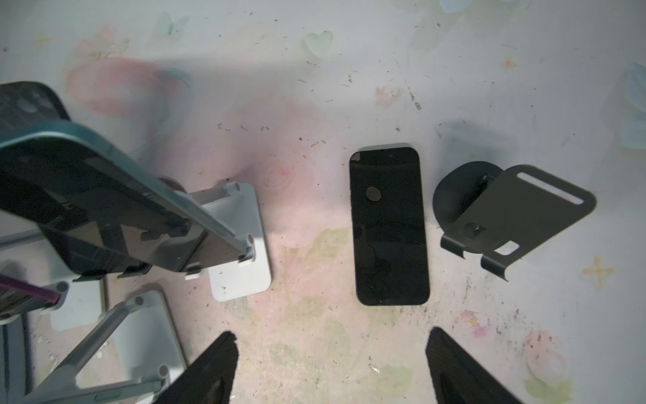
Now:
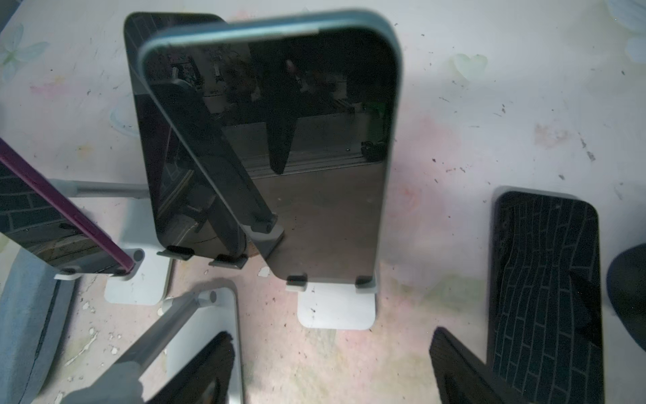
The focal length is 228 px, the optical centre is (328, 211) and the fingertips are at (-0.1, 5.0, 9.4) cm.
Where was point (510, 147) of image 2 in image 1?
[358, 113]
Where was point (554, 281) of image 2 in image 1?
[393, 215]
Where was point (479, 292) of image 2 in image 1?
[347, 237]
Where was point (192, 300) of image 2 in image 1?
[121, 308]
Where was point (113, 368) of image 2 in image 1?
[53, 374]
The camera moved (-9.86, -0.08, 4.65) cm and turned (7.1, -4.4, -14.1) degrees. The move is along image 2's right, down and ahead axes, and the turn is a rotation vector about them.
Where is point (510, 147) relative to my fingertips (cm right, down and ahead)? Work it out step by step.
Match in image 1: (358, 113)
Lens distortion: small
Corrected for the turn = (358, 113) rotated by (-7.1, 4.4, 14.1) degrees = (393, 155)
Disparity in x = 393 - 510 = -117 px
Pixels from centre = 393 - 328 = 65 px
Depth = (focal length × move right - pixels from centre × move ahead) / disparity = (228 × (-9.86) - 65 × 4.65) / (-117) = (-2248.08 - 302.25) / (-117) = -2550.33 / (-117) = 21.8 cm
Right of the camera ≈ 17.4 cm
Down from the camera ≈ -5.8 cm
Offset = (right, down, depth) - fingertips = (17.4, -5.8, 21.8) - (-0.1, 5.0, 9.4) = (17.5, -10.8, 12.4) cm
Between the fingers? no
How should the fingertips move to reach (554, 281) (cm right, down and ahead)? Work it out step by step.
Match in image 1: (393, 215)
Lens distortion: small
Corrected for the turn = (393, 215) rotated by (-7.1, 4.4, 14.1) degrees = (407, 262)
Disparity in x = 407 - 554 = -147 px
Pixels from centre = 407 - 328 = 79 px
Depth = (focal length × move right - pixels from centre × move ahead) / disparity = (228 × (-9.86) - 79 × 4.65) / (-147) = (-2248.08 - 367.35) / (-147) = -2615.43 / (-147) = 17.8 cm
Right of the camera ≈ 17.7 cm
Down from the camera ≈ 5.1 cm
Offset = (right, down, depth) - fingertips = (17.7, 5.1, 17.8) - (-0.1, 5.0, 9.4) = (17.8, 0.1, 8.4) cm
Between the fingers? no
